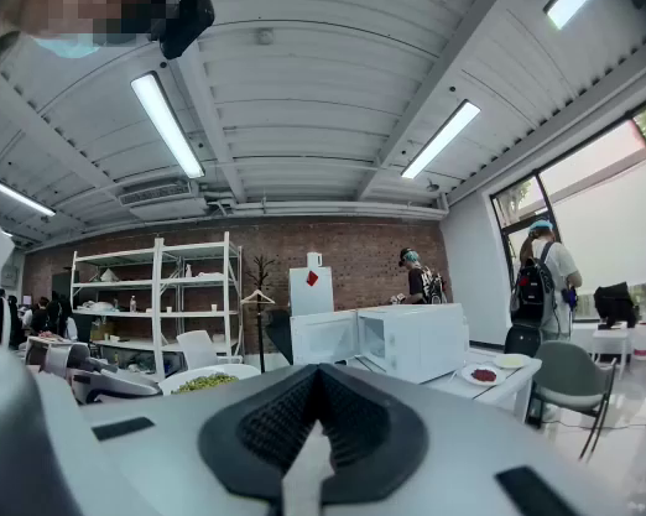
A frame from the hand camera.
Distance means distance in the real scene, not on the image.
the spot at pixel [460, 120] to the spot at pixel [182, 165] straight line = 2.51 m
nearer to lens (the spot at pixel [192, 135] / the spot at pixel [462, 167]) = The spot at pixel [192, 135]
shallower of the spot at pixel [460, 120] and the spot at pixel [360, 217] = The spot at pixel [460, 120]
